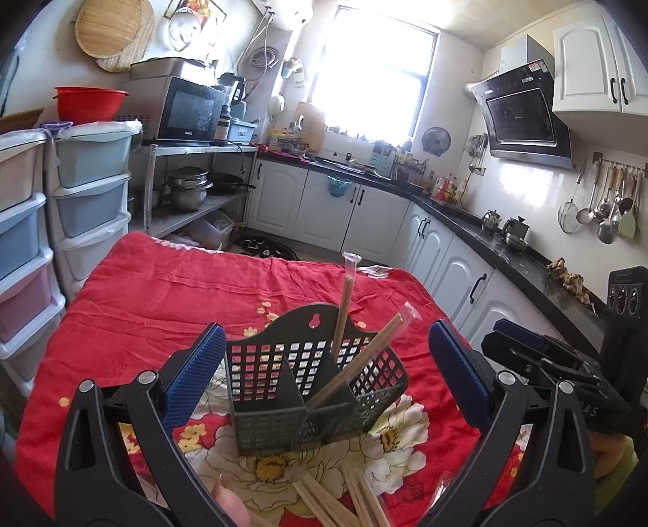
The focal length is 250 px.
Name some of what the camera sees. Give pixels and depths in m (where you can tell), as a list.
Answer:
- red floral cloth (170, 292): 0.389 m
- chopsticks (344, 308): 0.230 m
- grey utensil caddy (312, 389)

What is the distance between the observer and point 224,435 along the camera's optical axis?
0.21 metres

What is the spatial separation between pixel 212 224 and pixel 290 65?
1.61 metres

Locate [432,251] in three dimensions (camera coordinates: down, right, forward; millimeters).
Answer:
(-41, 598, 1277)

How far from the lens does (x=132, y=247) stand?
1.442 ft

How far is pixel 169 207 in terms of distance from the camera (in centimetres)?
111.1

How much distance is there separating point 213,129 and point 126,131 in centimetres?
53.9

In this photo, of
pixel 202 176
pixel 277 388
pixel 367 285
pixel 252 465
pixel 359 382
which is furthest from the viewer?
pixel 202 176

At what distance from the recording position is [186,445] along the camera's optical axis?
0.18m

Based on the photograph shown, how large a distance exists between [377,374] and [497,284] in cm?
67.2

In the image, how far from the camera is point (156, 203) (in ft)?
3.39

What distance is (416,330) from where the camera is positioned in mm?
479

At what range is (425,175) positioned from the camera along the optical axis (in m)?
2.16

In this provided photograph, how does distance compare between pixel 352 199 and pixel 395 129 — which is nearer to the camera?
pixel 352 199

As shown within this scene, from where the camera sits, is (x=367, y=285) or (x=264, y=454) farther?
(x=367, y=285)

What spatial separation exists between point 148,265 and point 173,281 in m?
0.08

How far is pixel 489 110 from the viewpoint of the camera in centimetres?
126.4

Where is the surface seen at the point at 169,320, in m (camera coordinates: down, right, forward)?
(0.097, -0.243, 0.332)
